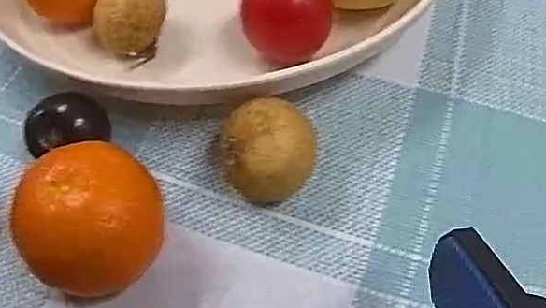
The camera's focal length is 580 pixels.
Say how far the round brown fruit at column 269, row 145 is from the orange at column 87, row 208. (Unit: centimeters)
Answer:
5.0
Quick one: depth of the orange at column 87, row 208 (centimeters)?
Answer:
13.6
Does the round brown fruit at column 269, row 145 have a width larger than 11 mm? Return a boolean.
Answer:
true
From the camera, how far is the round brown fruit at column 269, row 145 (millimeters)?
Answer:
149
